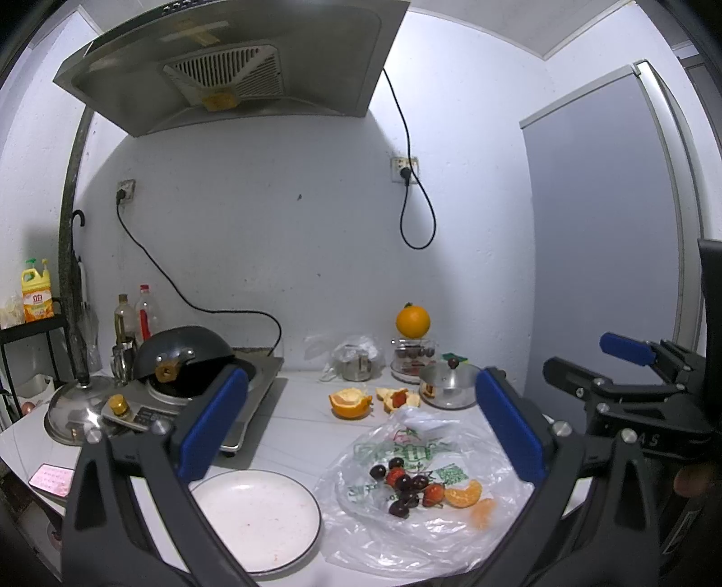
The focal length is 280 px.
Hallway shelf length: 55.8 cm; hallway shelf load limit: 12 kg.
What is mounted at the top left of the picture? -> It is a metal range hood.
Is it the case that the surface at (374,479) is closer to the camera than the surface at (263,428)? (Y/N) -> Y.
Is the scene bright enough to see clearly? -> Yes, the room is lit well enough to see the objects clearly.
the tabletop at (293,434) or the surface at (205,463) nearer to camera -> The surface at (205,463).
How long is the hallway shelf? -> The hallway shelf is 55.8 cm long.
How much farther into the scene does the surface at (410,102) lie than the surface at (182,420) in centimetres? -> 74.8 centimeters.
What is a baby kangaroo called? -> A joey
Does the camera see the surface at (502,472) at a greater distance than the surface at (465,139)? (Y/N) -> N.
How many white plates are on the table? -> There is one white plate on the table.
